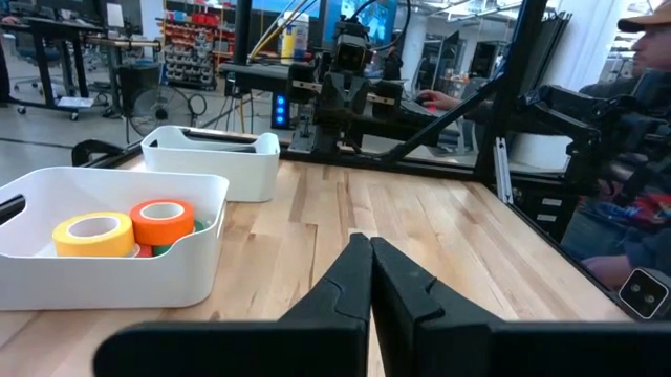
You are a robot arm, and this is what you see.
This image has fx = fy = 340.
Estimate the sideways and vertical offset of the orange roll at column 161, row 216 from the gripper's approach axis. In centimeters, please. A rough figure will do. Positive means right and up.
-20, -9

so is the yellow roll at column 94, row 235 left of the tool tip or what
Yes

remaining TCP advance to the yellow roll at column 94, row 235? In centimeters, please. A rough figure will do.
18

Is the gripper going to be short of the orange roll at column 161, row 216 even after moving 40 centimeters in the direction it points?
No

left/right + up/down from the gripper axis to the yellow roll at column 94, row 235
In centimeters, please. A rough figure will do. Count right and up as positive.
-23, -9

